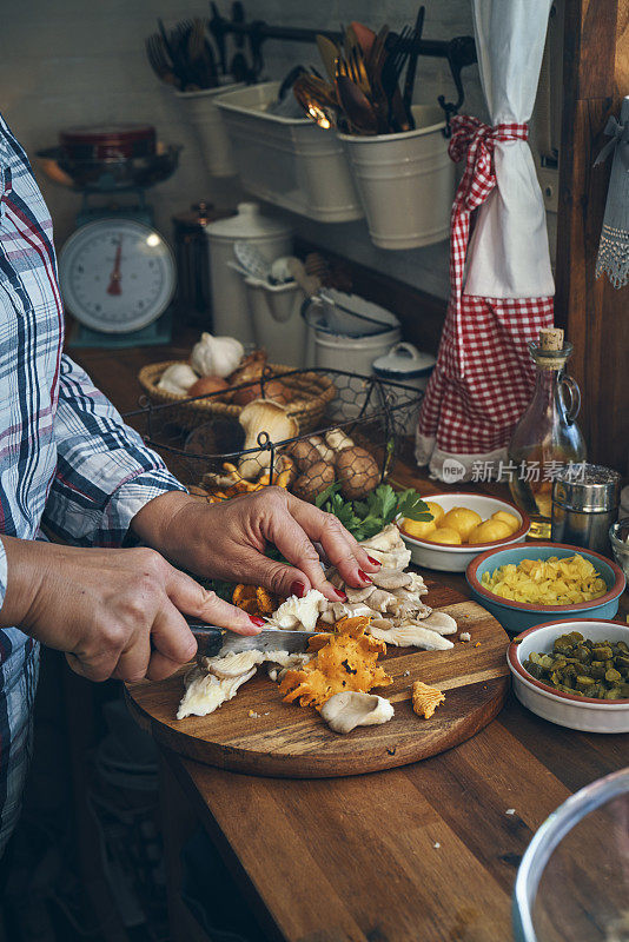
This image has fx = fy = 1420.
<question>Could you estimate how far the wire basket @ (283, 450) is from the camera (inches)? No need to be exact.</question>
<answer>The wire basket @ (283, 450) sits about 58 in away.</answer>
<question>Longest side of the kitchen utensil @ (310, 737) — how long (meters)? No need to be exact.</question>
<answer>That's around 0.28 m.</answer>
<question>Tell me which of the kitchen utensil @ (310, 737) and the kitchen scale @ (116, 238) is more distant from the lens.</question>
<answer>Probably the kitchen scale.</answer>
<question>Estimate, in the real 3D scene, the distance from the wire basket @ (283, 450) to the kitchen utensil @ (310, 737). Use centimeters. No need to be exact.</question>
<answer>Just about 43 cm.</answer>
